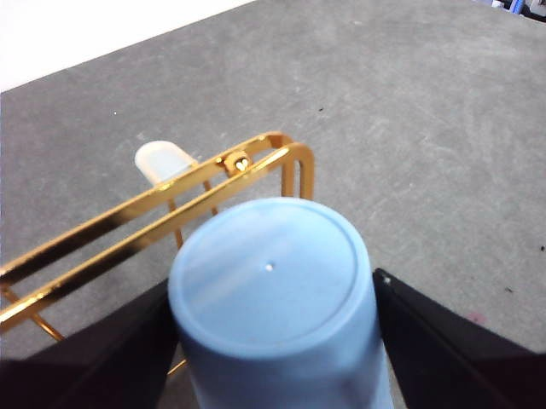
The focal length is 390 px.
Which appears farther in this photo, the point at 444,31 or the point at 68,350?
the point at 444,31

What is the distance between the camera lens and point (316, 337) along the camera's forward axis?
0.086 m

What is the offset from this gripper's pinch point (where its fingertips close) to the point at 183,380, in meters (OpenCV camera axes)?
(-0.059, 0.082, 0.108)

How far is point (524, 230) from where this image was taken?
30.7 centimetres

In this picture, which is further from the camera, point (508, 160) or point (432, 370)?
point (508, 160)

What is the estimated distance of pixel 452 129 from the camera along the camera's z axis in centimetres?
39.3

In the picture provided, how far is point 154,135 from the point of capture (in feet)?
1.317

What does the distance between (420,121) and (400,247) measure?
0.543 feet

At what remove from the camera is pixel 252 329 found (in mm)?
89

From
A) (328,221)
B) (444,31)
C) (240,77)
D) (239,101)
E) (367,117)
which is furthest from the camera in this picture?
(444,31)

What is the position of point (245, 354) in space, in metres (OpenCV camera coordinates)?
(-0.008, 0.033, 0.086)

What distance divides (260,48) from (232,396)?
49.5 centimetres

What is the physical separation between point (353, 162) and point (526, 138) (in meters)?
0.173

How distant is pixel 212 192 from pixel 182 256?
0.020m

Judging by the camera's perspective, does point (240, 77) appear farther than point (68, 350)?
Yes

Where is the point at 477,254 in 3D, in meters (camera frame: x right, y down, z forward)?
(0.150, 0.037, 0.294)

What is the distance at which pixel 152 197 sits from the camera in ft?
0.364

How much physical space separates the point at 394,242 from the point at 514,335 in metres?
0.098

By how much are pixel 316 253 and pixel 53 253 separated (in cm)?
6.9

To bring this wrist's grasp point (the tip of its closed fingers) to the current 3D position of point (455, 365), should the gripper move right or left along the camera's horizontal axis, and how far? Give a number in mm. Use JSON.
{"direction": "right", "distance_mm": 37}

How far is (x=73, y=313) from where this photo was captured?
273mm

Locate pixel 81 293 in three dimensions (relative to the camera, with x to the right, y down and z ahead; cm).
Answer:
(-14.4, 6.4, 28.3)

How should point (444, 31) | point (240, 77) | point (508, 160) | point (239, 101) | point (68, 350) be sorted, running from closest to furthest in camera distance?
1. point (68, 350)
2. point (508, 160)
3. point (239, 101)
4. point (240, 77)
5. point (444, 31)

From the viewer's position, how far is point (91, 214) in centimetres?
33.2

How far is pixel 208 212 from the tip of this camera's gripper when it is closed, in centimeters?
16.8

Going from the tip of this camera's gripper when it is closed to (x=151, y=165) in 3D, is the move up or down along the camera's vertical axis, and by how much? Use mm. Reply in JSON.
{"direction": "up", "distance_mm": 43}

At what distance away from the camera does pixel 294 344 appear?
0.281ft
